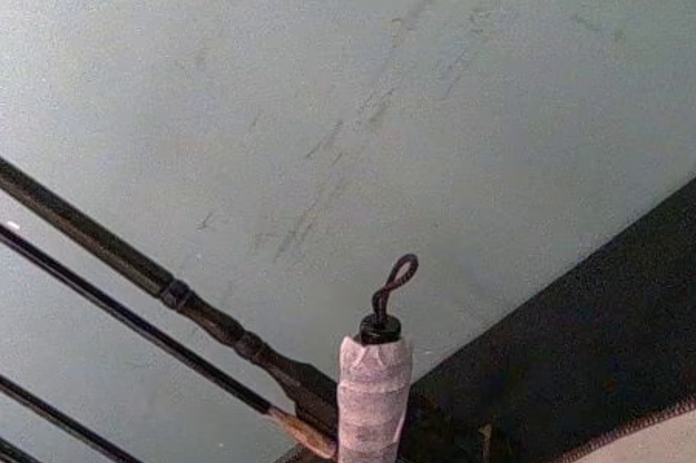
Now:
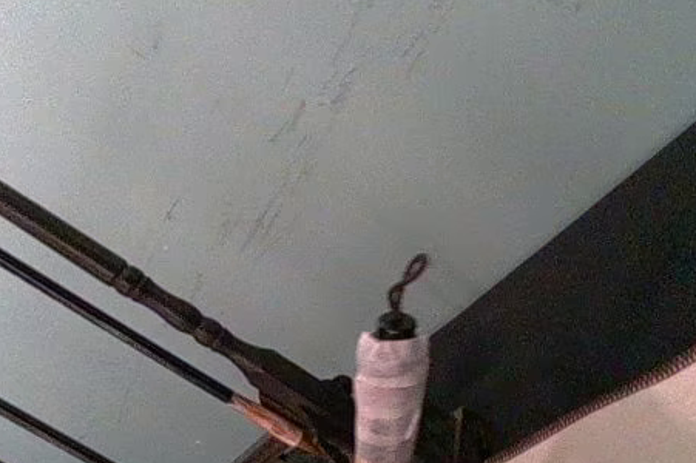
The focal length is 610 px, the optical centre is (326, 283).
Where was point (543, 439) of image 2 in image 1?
[573, 460]
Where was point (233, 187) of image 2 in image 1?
[269, 199]
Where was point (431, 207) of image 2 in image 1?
[463, 225]
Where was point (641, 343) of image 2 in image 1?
[673, 369]
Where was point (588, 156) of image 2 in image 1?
[623, 180]
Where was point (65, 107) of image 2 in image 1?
[109, 118]
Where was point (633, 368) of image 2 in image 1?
[665, 393]
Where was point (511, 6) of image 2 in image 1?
[551, 33]
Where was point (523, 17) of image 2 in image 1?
[563, 43]
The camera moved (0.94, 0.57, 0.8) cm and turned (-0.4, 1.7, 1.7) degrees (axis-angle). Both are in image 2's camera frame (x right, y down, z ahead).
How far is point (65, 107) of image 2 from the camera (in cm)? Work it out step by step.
In image 1: (109, 118)
Lens distortion: small
With the camera's turn undone = (109, 118) rotated by (0.4, -1.7, -1.7) degrees = (83, 118)
Parallax in x = 83 − 65 = 18 px
Pixels from centre = 83 − 326 = -243 px
Depth = (focal length × move right − pixels from centre × move ahead) ÷ parallax = (610 × 0.94 − (-243) × 0.8) ÷ 18 = (573.4 − (-194.4)) ÷ 18 = 767.8 ÷ 18 = 42.7 cm
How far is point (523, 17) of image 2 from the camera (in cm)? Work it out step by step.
In image 1: (563, 43)
Lens distortion: small
With the camera's turn undone = (563, 43) rotated by (0.4, -1.7, -1.7) degrees = (536, 34)
Parallax in y = 34 − 17 = 17 px
Pixels from centre = 34 − 283 = -249 px
Depth = (focal length × move down − pixels from centre × move ahead) ÷ parallax = (610 × 0.57 − (-249) × 0.8) ÷ 17 = (347.7 − (-199.2)) ÷ 17 = 546.9 ÷ 17 = 32.2 cm
